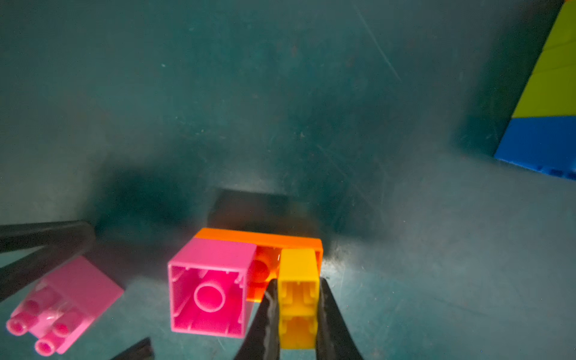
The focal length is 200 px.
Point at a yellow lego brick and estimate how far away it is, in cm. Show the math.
Pixel: (298, 278)
Opposite edges: (278, 299), (318, 298)
Span in pixels = √((318 - 278)² + (299 - 298)²) = 40 px
True span ≈ 1.4 cm
Depth = focal length × true span / span in pixels = 200 × 1.4 / 40 = 7.0 cm
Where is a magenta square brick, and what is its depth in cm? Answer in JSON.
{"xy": [211, 309], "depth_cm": 8.3}
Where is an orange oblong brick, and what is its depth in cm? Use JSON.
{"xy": [271, 243], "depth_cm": 9.7}
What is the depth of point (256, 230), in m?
0.114
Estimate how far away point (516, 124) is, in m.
0.094
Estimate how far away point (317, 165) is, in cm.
10.6
